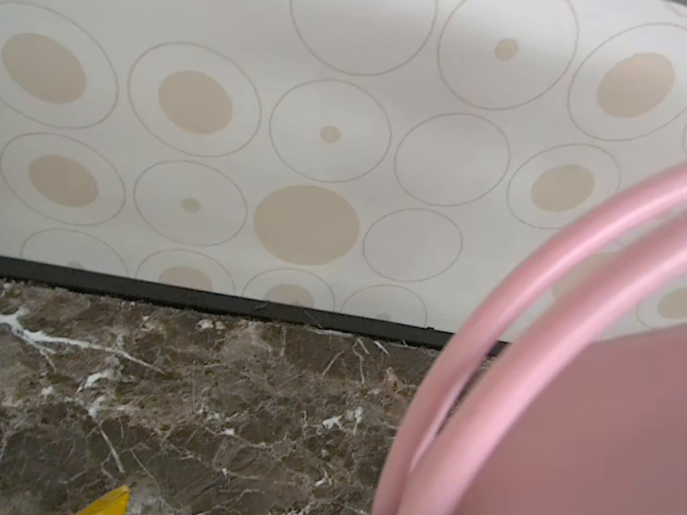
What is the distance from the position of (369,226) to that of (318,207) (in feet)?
0.179

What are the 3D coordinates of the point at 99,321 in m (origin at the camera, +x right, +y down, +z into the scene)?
(-0.232, 0.057, 0.558)

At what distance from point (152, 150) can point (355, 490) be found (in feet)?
1.105

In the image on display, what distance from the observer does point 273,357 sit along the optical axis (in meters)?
0.575

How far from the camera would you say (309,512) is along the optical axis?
495 mm

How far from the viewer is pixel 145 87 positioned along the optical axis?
0.453m

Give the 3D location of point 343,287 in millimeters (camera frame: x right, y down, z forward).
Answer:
(3, 31, 631)

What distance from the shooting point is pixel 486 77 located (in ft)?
1.407

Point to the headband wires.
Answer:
(586, 229)

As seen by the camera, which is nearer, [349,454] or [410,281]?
[349,454]

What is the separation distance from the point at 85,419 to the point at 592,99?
19.54 inches

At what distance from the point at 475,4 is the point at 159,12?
0.225m

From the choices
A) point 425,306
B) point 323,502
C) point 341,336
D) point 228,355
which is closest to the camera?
point 323,502

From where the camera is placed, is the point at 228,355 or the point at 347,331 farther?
the point at 347,331

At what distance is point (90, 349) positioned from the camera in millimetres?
540

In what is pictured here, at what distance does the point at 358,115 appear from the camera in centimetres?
46.3

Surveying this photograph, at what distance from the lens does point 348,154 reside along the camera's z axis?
49.3cm

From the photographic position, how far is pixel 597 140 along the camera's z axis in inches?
18.40
